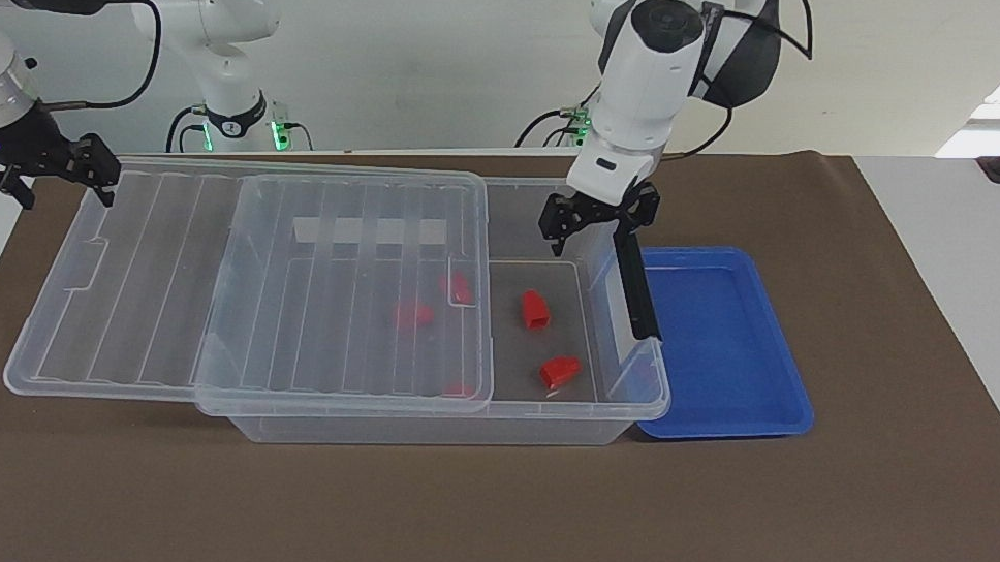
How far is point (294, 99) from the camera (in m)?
1.899
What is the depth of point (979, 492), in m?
0.886
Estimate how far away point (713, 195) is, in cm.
119.8
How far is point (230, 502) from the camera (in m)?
0.855
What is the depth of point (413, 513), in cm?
85.2
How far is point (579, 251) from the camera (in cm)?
111.0
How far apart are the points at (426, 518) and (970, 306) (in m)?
0.983
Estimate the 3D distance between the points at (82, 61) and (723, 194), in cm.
167.1
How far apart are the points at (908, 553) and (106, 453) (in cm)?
109.2
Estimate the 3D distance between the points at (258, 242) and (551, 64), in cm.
123.9
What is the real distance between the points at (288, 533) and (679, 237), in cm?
80.8
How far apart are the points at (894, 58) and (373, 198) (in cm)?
177.8
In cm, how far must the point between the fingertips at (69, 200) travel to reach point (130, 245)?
12.9
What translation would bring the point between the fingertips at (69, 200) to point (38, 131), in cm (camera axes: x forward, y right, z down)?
-12.8, 4.3, -5.3
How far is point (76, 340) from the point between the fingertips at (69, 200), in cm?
17.3
